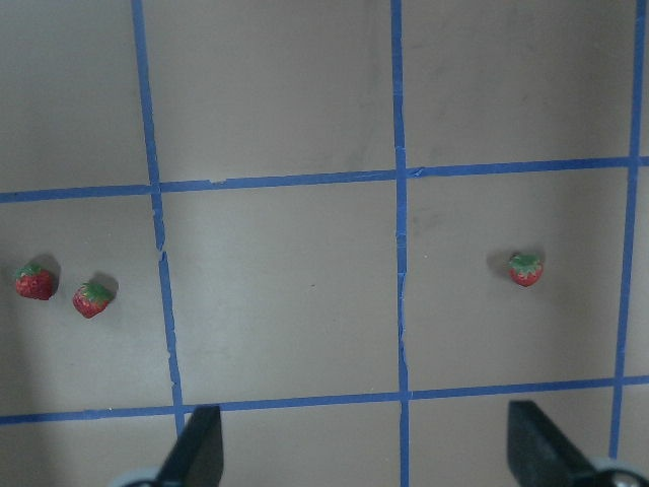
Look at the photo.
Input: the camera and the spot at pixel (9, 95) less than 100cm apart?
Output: yes
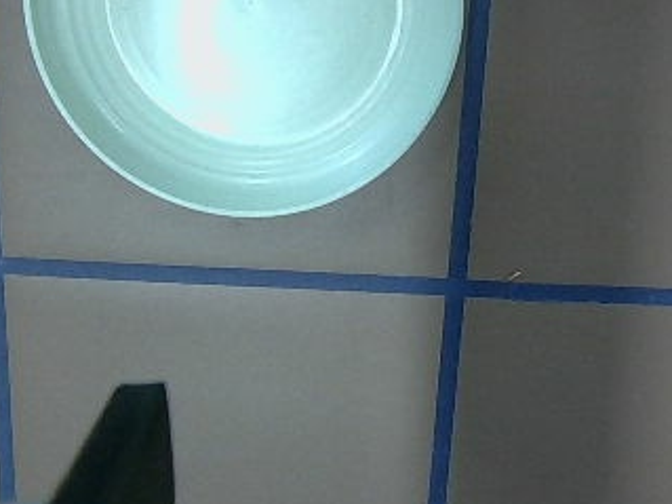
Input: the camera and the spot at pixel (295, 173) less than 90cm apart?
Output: yes
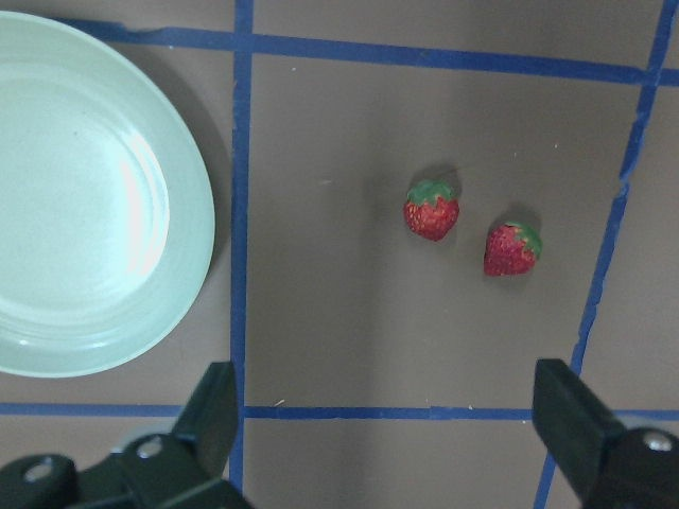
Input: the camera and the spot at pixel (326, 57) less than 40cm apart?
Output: yes
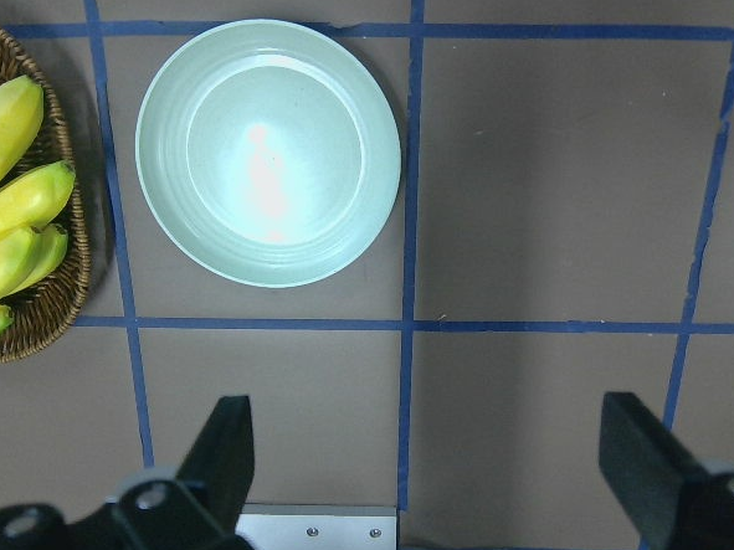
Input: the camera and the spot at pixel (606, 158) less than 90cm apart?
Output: yes
